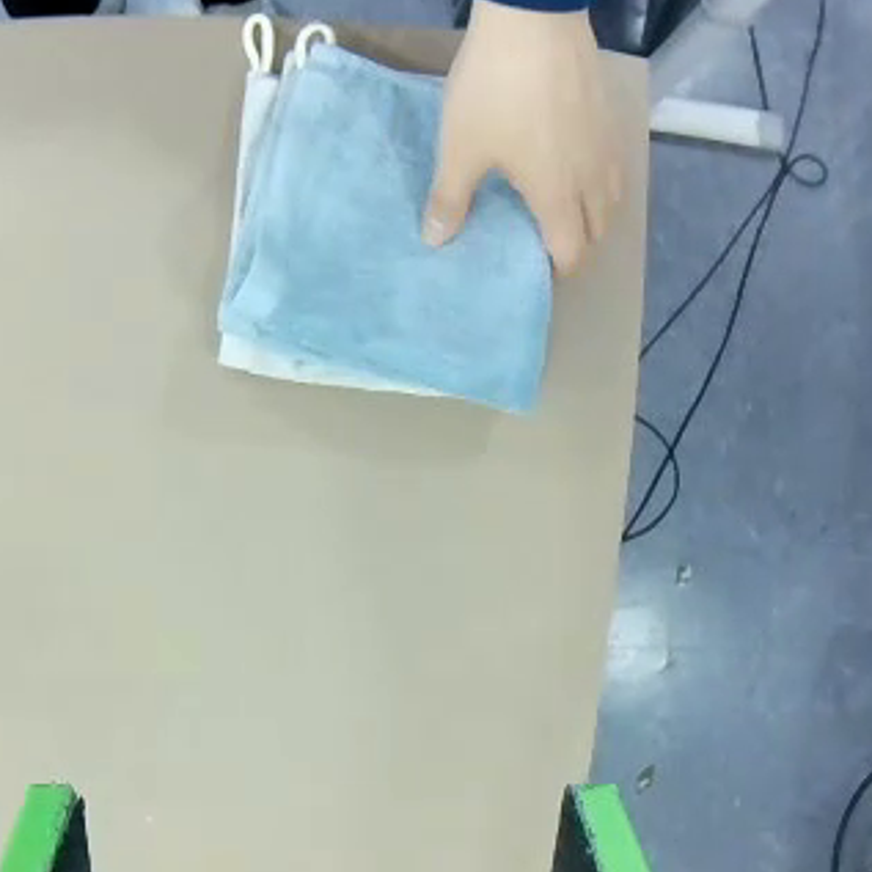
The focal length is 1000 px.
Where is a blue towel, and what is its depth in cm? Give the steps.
Location: (334, 279)
Endpoints: (249, 188), (546, 258)
Size in pixels = √((546 - 249)² + (258 - 188)²) = 305 px
Physical size ≈ 16.5 cm
Depth = focal length · physical size / size in pixels = 1000 · 16.5 / 305 = 54.1 cm
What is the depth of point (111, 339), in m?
0.567
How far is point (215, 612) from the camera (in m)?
0.590
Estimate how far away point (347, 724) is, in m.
0.597
